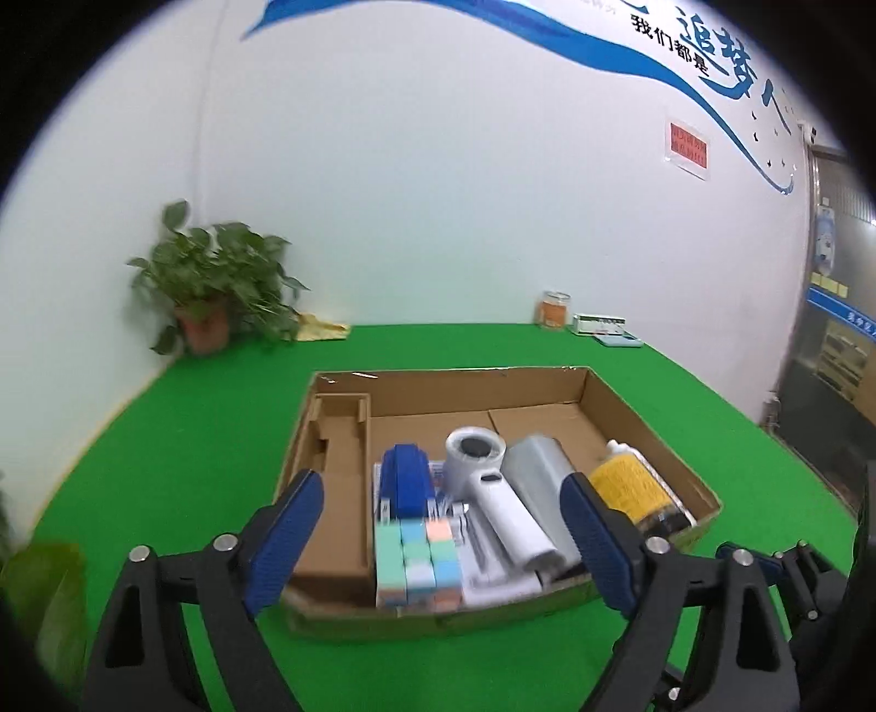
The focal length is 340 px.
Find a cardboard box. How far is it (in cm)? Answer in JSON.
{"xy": [646, 433], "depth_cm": 35.4}
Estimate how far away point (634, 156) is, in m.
0.736
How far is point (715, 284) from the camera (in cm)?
98.6
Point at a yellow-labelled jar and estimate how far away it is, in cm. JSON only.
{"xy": [633, 488], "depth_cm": 25.2}
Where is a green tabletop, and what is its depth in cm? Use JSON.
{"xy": [192, 438], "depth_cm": 39.6}
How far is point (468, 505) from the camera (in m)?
0.284
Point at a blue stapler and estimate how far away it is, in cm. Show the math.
Location: (408, 482)
Endpoints: (379, 482), (433, 482)
Apparent size = 433 - 379 = 54 px
Actual size: about 4.9 cm
Distance from the camera = focal length * actual size / apparent size = 340 * 4.9 / 54 = 30.9 cm
